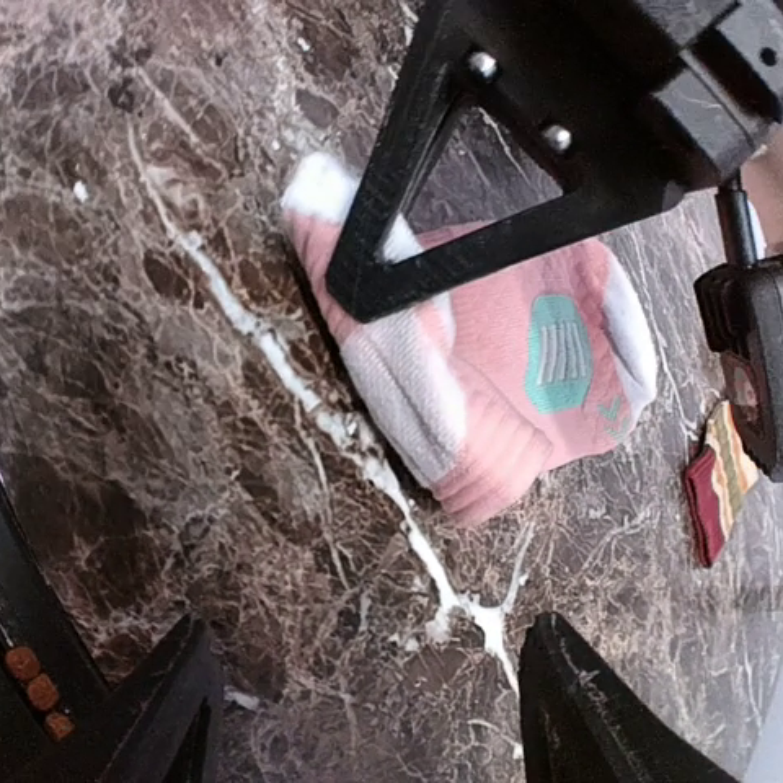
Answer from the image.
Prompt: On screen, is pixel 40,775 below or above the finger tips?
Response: below

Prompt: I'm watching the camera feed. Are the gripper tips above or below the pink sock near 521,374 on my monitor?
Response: below

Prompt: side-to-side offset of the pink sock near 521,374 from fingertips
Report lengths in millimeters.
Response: right 53

